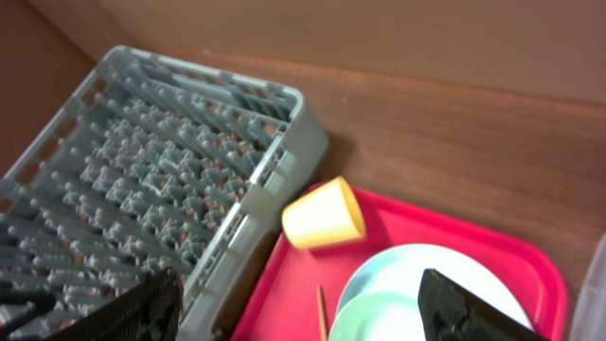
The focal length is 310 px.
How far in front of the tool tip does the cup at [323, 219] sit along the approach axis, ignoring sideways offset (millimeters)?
Approximately 220 millimeters.

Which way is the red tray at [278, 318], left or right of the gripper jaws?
That's left.

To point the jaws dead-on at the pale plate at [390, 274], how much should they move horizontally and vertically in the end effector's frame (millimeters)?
Go 103 millimeters right and 184 millimeters down.

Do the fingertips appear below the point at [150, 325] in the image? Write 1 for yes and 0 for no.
0.

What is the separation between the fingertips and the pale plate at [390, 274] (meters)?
My estimate: 0.291 meters.

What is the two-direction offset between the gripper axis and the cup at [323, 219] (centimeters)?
Go 2.5 centimeters right and 12.3 centimeters down.

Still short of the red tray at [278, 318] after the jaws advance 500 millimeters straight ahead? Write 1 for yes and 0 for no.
0

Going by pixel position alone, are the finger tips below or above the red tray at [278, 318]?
The finger tips appear above the red tray at [278, 318] in the shot.

